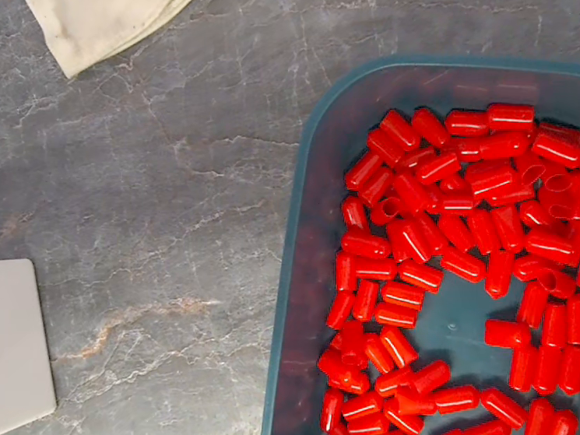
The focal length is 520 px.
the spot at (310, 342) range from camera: 290 millimetres
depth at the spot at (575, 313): 261 millimetres
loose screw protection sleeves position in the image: (445, 240)
